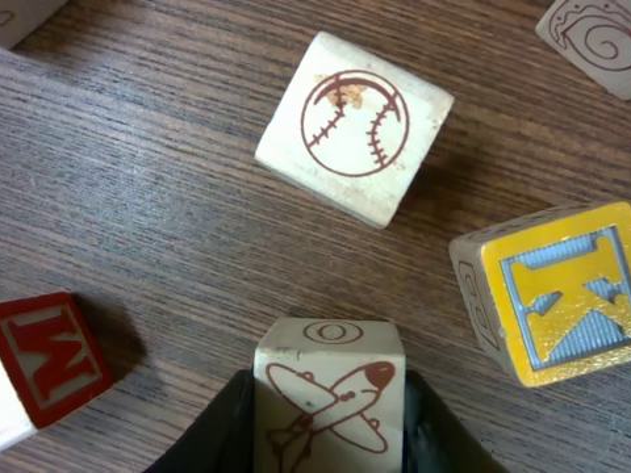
1. Width across the baseball cube located at (355, 125), please. Tell me briefly.
The baseball cube located at (355, 125) measures 3.0 cm across.
2. Distance of the yellow-faced cube located at (565, 289) from the lens? Use a full sentence.
The range from the camera to the yellow-faced cube located at (565, 289) is 8.0 cm.
3. Give me the range from the camera to the baseball cube located at (355, 125). Use a full sentence.
The baseball cube located at (355, 125) appears at a camera distance of 8.2 cm.
4. What's the camera's distance to the red airplane? Tell me briefly.
The camera depth at the red airplane is 8.3 cm.
